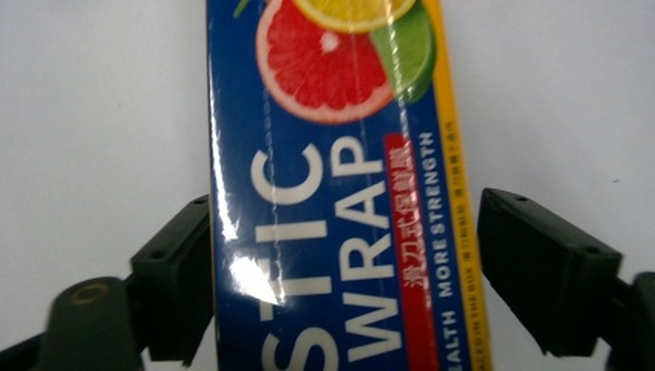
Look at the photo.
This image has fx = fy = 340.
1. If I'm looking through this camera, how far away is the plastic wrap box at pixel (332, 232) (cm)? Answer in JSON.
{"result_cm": 6.7}
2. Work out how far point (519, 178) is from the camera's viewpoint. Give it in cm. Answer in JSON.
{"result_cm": 12.4}
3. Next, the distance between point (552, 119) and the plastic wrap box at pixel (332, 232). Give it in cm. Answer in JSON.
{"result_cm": 10.9}
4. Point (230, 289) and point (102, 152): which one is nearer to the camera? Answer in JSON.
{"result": "point (230, 289)"}
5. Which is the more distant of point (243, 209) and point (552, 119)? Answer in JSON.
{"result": "point (552, 119)"}
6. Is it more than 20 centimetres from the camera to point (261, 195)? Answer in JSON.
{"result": false}
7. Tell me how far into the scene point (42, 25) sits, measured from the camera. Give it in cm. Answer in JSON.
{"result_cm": 13.0}
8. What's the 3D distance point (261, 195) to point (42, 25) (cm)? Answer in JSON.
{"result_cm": 13.2}
